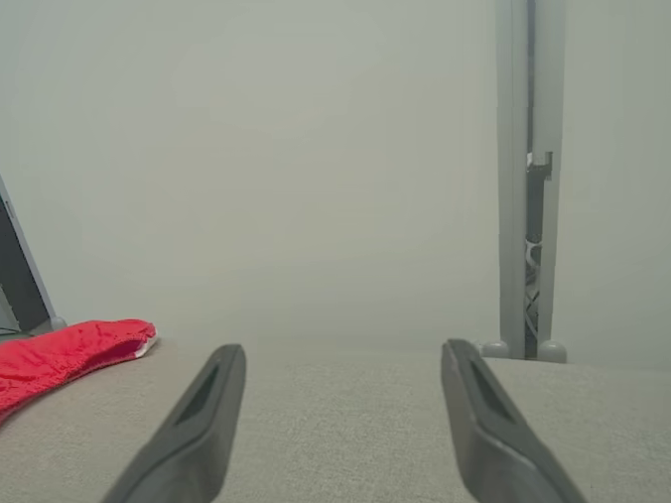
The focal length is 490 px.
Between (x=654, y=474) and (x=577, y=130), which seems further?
(x=577, y=130)

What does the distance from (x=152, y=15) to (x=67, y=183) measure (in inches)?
14.39

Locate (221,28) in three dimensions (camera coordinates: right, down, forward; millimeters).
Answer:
(-158, -307, 720)

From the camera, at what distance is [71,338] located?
533 millimetres

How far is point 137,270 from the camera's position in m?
0.94

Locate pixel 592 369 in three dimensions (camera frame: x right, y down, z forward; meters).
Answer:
(0.211, 0.097, 0.393)

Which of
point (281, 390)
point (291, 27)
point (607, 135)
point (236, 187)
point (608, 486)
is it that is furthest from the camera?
point (236, 187)

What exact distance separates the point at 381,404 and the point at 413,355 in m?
0.11

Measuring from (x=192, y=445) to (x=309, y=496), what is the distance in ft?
0.76

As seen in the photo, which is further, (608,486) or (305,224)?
(305,224)

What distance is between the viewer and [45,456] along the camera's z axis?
353 millimetres

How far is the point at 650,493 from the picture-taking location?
0.813 ft

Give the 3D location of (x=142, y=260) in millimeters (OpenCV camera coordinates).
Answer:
(-364, 18, 926)

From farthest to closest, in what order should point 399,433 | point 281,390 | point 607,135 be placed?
point 607,135
point 281,390
point 399,433

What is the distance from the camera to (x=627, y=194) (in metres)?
0.59

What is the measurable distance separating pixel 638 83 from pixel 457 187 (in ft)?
0.74

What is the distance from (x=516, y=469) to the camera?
0.07 meters

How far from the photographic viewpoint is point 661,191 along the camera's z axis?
1.894 feet

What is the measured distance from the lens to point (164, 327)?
96.2cm

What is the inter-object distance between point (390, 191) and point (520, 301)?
238 mm

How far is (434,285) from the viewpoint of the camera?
2.353 feet

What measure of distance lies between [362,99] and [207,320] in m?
0.49

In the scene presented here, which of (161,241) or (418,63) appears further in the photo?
(161,241)
